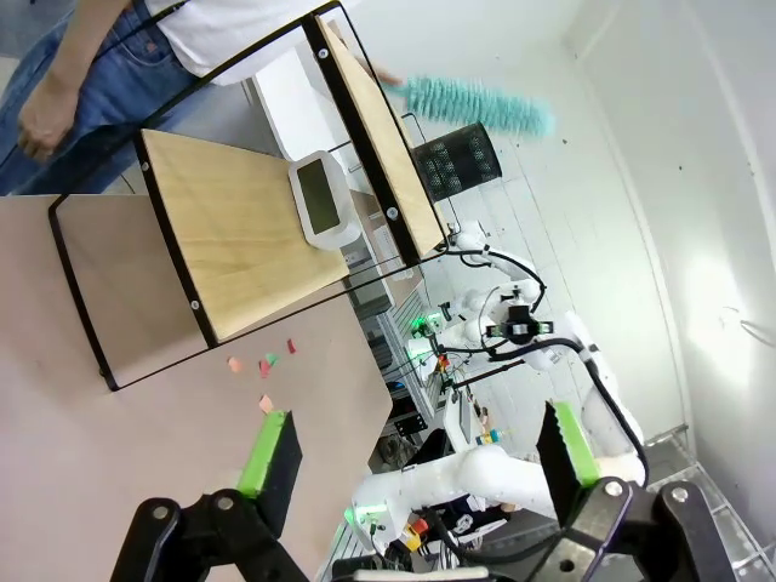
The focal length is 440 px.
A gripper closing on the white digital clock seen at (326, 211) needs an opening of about 8 cm.
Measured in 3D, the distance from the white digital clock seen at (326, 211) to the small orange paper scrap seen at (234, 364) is 25 cm.
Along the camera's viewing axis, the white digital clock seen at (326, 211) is 59 cm out.
